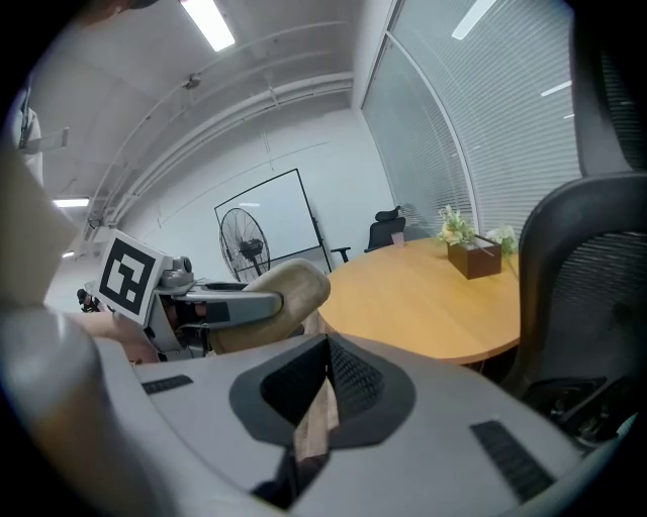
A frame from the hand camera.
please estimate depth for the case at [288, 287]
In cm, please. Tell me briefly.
Roughly 18.0 cm.
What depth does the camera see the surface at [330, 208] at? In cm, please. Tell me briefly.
About 185.6 cm.
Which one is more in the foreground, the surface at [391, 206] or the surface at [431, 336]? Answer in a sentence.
The closer one is the surface at [431, 336].
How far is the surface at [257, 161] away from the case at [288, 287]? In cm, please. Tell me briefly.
Close to 233.2 cm.
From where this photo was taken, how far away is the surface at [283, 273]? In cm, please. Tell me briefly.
Around 18.3 cm.
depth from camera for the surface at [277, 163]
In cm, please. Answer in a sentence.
That's 179.4 cm.
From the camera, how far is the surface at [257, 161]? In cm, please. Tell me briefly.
About 179.3 cm from the camera.
